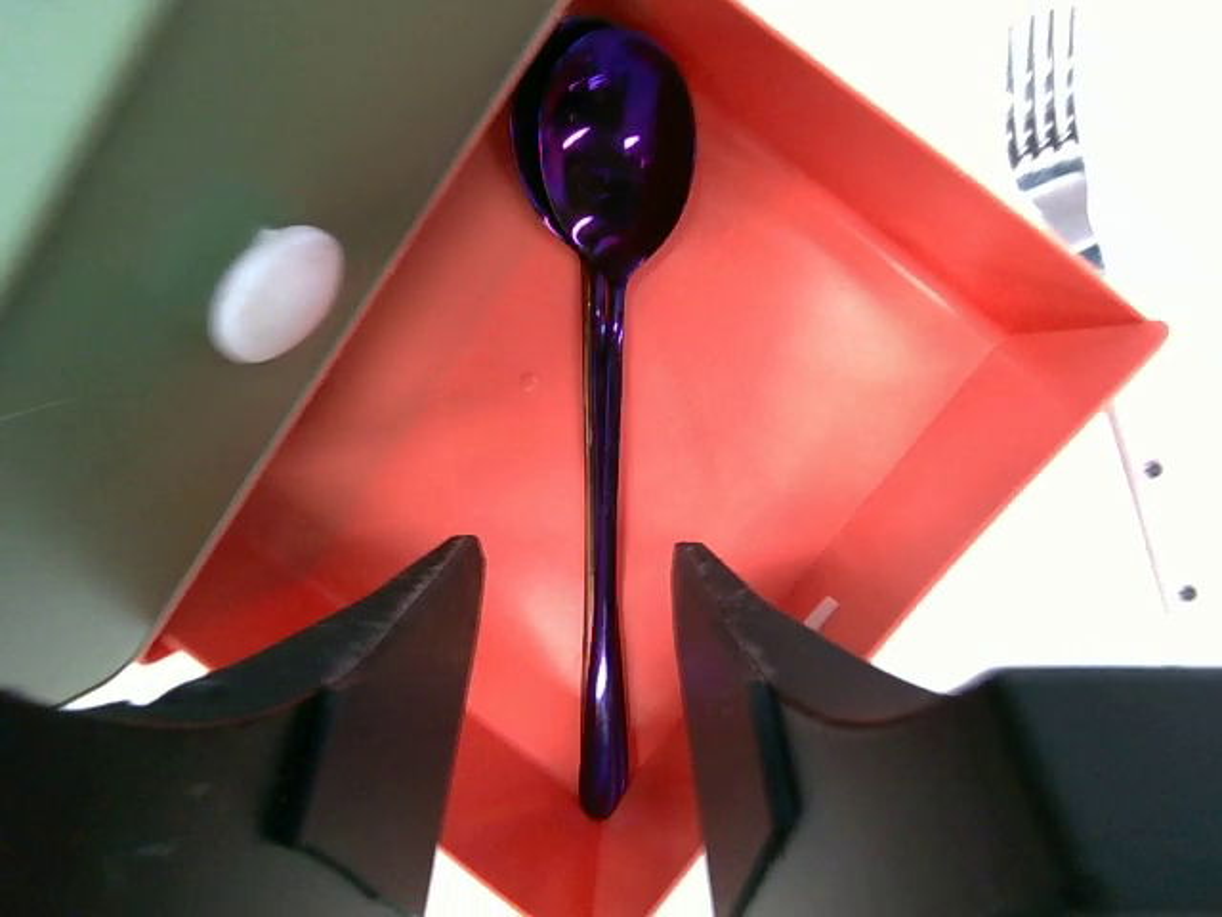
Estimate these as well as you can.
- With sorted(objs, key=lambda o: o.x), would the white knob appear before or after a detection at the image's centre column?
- Before.
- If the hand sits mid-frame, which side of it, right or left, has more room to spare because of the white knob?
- Right.
